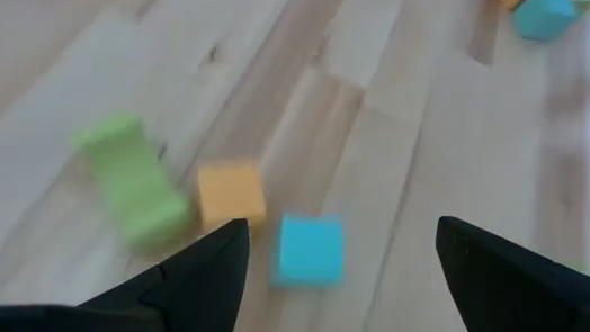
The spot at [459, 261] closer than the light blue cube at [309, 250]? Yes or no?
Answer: yes
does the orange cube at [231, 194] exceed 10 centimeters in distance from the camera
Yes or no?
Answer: yes
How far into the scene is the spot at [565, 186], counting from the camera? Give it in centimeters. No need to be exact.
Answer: around 25 centimeters
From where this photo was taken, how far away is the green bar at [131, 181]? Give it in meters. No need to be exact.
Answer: around 0.18 meters
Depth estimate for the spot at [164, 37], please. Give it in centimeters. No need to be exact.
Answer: around 24 centimeters
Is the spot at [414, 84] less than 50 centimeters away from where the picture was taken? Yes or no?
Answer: yes
